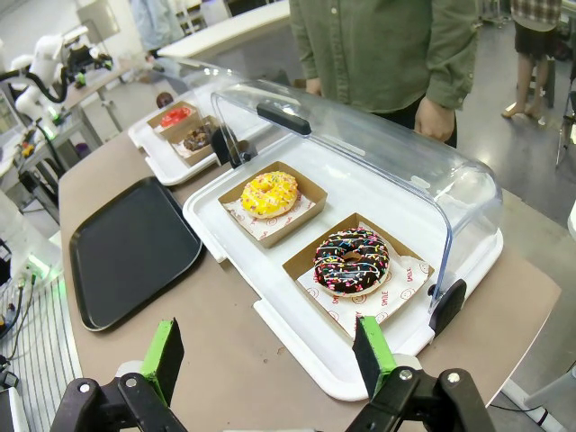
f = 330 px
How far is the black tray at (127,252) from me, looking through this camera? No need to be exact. approximately 0.56 m
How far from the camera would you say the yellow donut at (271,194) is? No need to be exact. approximately 0.50 m
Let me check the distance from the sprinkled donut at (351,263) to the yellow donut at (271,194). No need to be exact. approximately 0.18 m
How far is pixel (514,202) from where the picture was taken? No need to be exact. approximately 1.33 m
